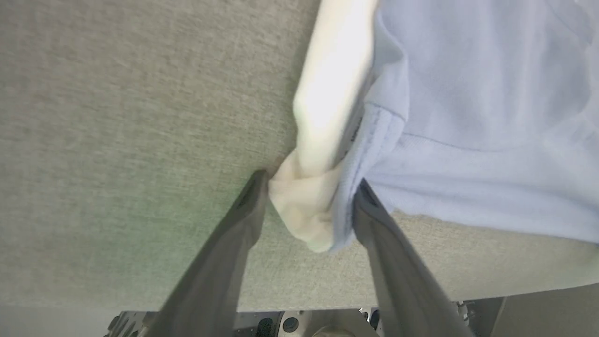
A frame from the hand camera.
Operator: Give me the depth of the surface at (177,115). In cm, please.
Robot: From the viewpoint of this photo, the surface at (177,115) is 8.8 centimetres away.
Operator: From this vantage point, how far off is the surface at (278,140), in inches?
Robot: From the lens, the surface at (278,140) is about 4.1 inches away.
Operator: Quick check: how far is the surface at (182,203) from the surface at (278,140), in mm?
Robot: A string stretched from the surface at (182,203) to the surface at (278,140) would measure 51 millimetres.
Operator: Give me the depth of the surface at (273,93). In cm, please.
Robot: The surface at (273,93) appears at a camera distance of 9.6 centimetres.
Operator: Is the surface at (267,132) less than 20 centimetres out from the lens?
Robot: yes
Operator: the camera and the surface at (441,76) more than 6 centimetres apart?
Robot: yes
